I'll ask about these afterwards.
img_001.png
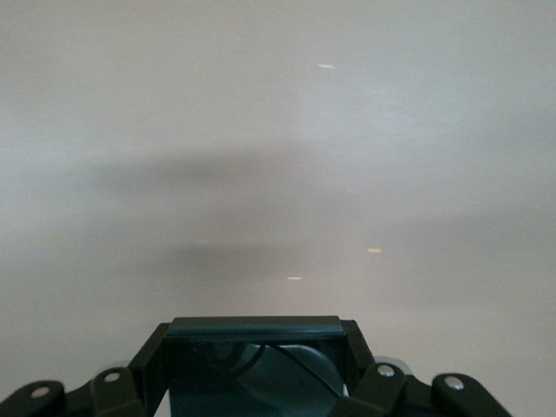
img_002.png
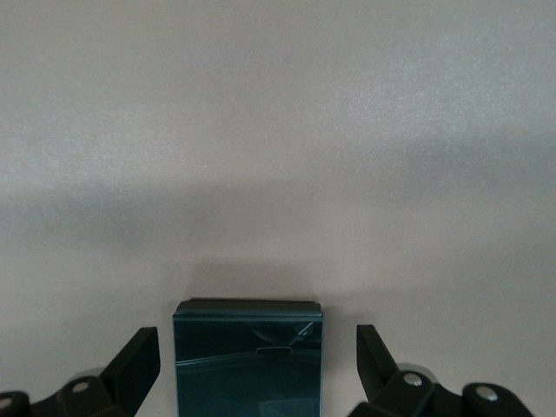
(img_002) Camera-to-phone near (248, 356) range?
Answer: 15.7 centimeters
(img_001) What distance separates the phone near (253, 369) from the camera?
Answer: 13.1 centimeters
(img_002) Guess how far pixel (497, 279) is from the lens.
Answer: 16.5 centimeters
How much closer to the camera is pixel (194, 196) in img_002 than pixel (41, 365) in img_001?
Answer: 20.0 centimeters
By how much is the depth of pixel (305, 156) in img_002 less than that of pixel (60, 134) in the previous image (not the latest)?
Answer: 15.8 centimeters
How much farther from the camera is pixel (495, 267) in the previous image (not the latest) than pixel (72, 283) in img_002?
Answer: 15.9 centimeters
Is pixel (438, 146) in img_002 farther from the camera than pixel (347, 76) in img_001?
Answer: no
